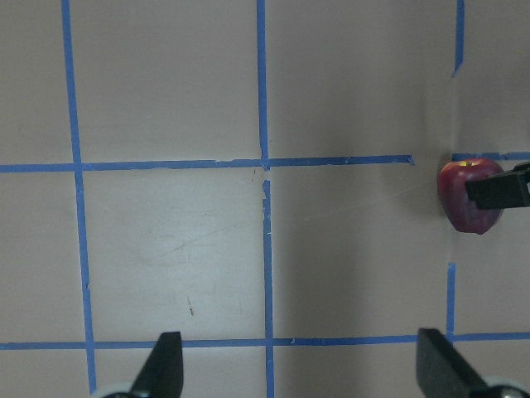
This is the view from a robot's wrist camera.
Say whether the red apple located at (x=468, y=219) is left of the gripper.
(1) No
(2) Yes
1
